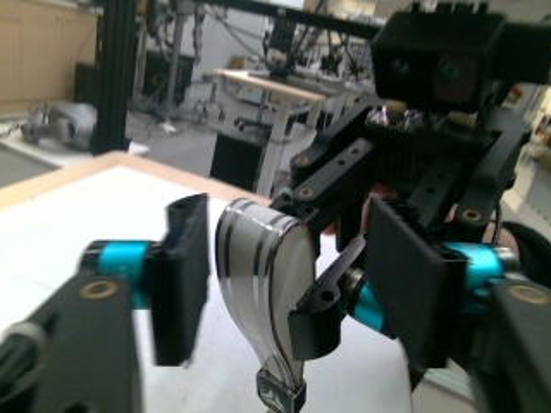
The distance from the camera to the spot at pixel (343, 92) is 2391 mm.
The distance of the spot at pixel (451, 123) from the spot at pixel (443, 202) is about 44 mm.
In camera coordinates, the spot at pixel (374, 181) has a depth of 188 mm.
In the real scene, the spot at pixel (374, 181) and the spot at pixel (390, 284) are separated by 106 mm, point to point.
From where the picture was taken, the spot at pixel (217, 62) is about 4233 mm away.
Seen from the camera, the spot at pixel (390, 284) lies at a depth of 89 mm.
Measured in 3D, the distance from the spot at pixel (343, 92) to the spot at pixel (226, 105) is 2633 mm.
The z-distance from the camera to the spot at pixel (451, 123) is 159 mm.
